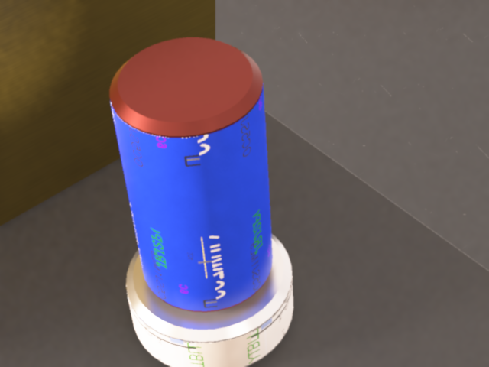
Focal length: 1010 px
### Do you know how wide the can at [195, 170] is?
0.064 meters

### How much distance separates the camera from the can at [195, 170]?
0.426 meters

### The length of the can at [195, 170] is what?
0.132 meters

